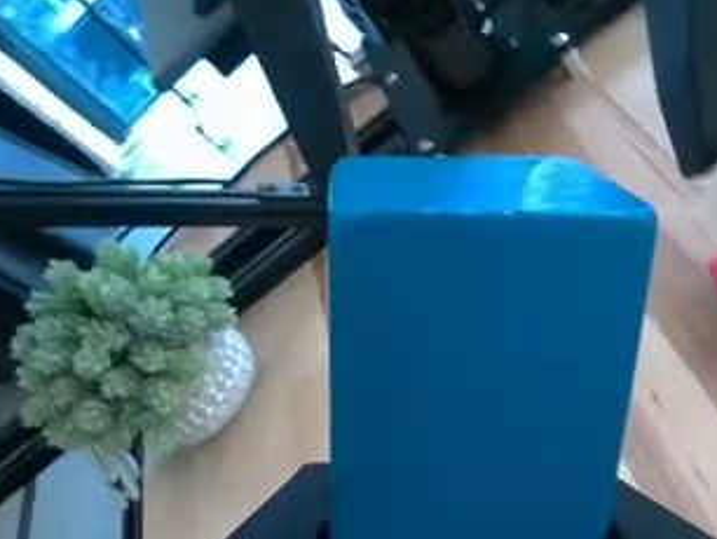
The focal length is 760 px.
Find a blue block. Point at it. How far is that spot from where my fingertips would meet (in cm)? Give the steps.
Where the fingertips would meet: pixel (442, 494), depth ≈ 10.9 cm
Blue block: pixel (490, 251), depth ≈ 6.9 cm
Forward = object depth - fingertip depth = 6.9 - 10.9 = -4.0 cm
Right of the fingertips ≈ 0.1 cm
Down from the fingertips ≈ -2.9 cm
Straight-line distance = √(forward² + right² + down²) = √((-4.0)² + 0.1² + (-2.9)²) = 4.9 cm
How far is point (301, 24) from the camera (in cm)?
14.1
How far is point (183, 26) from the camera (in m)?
0.852
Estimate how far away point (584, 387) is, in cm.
7.5
